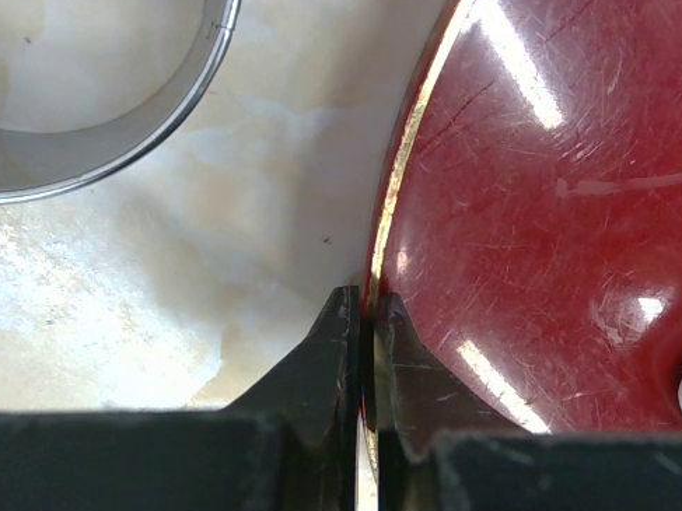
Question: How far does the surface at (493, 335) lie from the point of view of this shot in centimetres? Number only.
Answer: 16.2

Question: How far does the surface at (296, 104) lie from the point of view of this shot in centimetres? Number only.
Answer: 12.8

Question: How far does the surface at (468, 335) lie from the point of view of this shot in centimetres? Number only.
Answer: 16.0

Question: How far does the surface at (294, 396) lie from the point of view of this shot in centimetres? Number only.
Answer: 8.4

